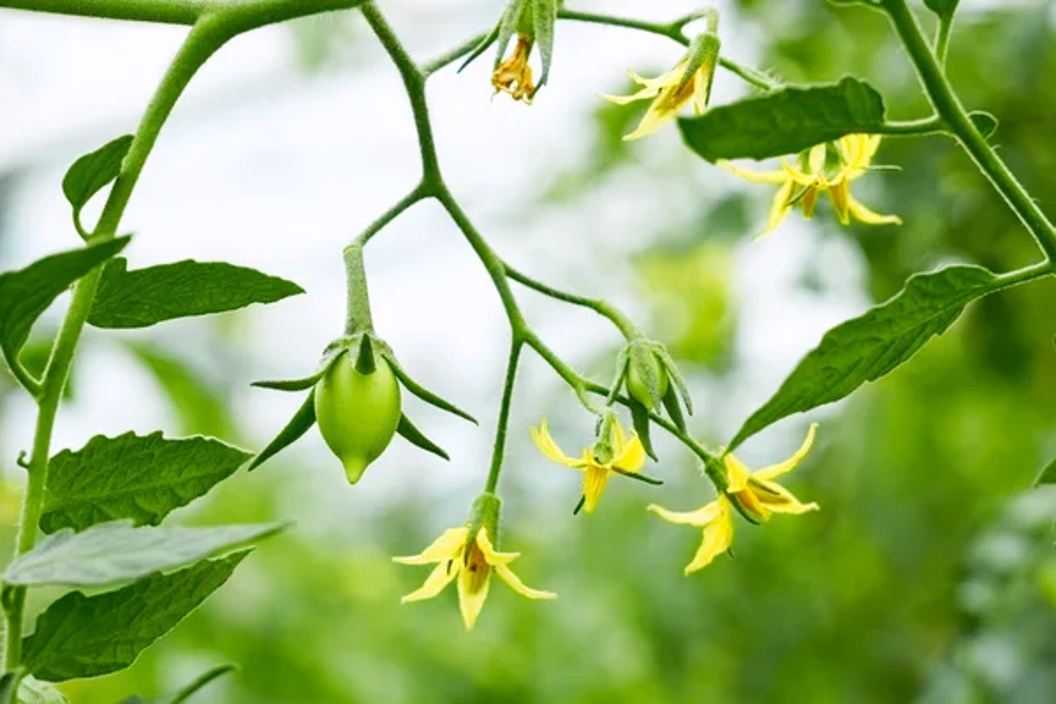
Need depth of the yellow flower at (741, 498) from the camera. Roughly 36.1 cm.
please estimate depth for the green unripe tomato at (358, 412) Roughly 32.6 cm.
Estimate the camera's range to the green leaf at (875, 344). Roughly 30.2 cm.
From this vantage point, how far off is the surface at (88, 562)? Roughly 27.5 cm.
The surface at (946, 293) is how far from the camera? Roughly 31.0 cm.
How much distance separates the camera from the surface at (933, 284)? Roughly 30.9 cm.
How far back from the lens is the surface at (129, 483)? Roughly 31.8 cm.
